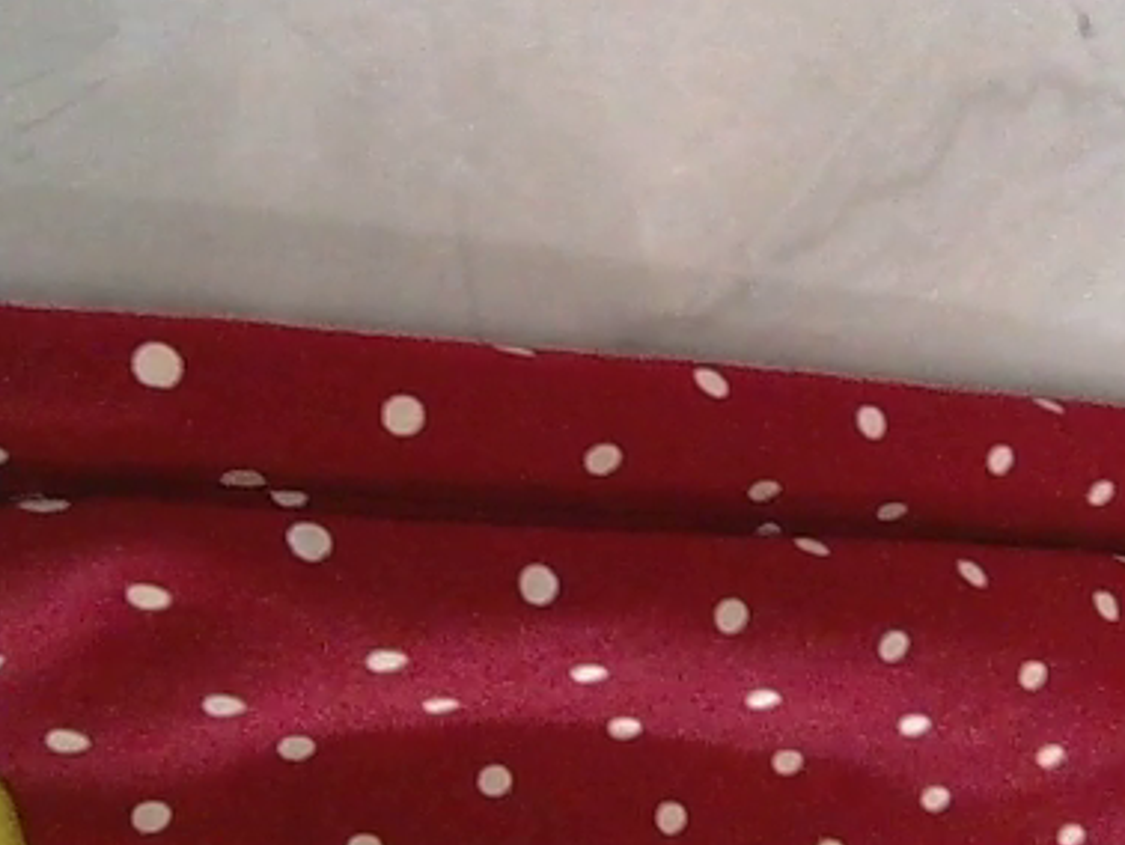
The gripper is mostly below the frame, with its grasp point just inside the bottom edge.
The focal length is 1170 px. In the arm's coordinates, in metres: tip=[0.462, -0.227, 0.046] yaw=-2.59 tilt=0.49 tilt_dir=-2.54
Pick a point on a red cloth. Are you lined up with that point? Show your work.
Red cloth: at (474, 718)
Where the gripper would land: (553, 769)
Error right in the image: about -0.006 m
Error up in the image: about 0.007 m
Image right, in the arm's axes = (cos(yaw), sin(yaw)) = (cos(-2.59), sin(-2.59)) = (-0.852, -0.524)
Image up, in the arm's axes = (-sin(yaw), cos(yaw)) = (0.524, -0.852)
Move = error right * image right + error up * image up = -0.006 * (-0.852, -0.524) + 0.007 * (0.524, -0.852) = (0.009, -0.003) m
New position = tip + move = (0.462, -0.227) + (0.009, -0.003) = (0.471, -0.230) m
Length of the move = sqrt(0.009^2 + (-0.003)^2) = 0.009 m
Lined up (within 0.02 m)? 0.009 < 0.02, so yes
